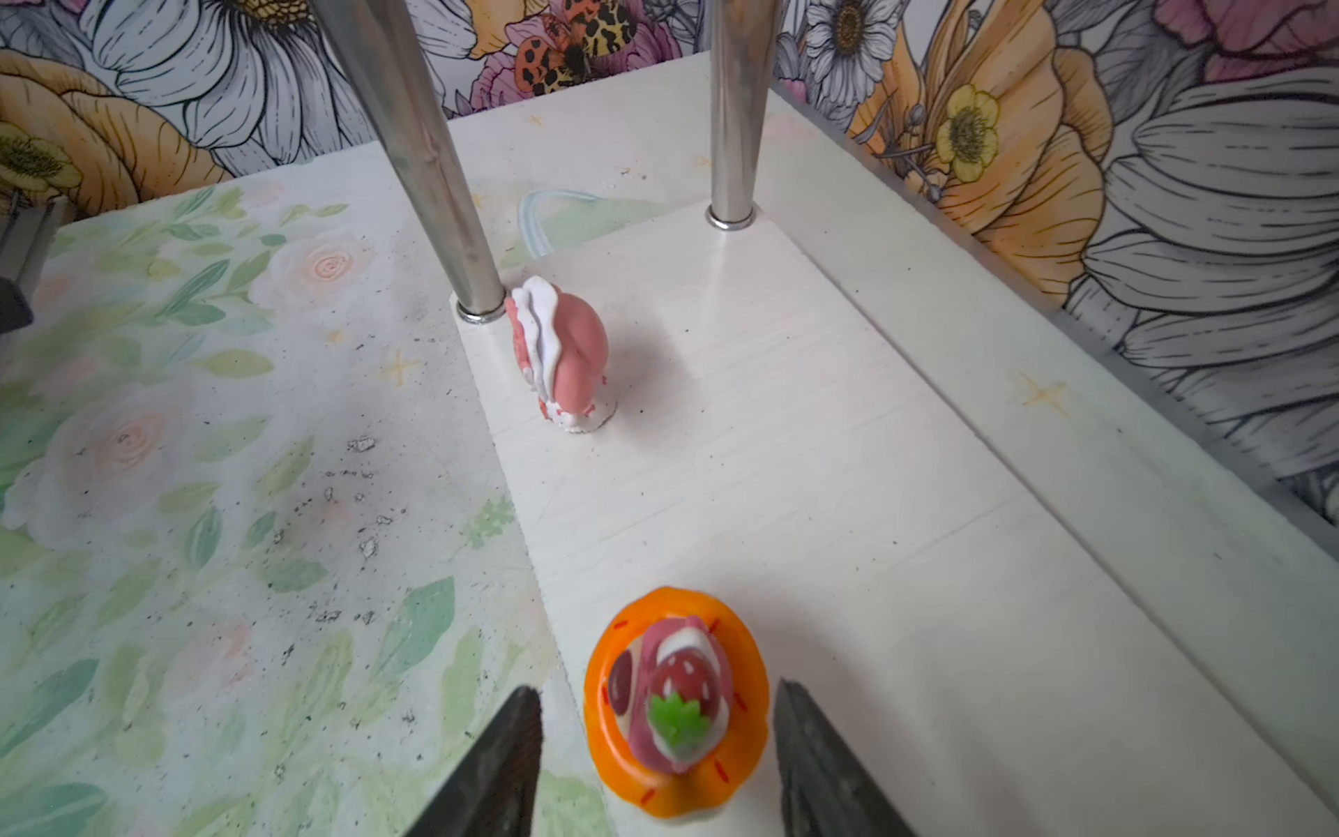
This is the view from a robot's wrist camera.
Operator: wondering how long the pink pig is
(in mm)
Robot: 62 mm
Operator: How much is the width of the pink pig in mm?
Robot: 36 mm
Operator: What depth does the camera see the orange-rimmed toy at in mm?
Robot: 118 mm
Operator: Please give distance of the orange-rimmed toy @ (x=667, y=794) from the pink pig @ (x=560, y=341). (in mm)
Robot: 134 mm
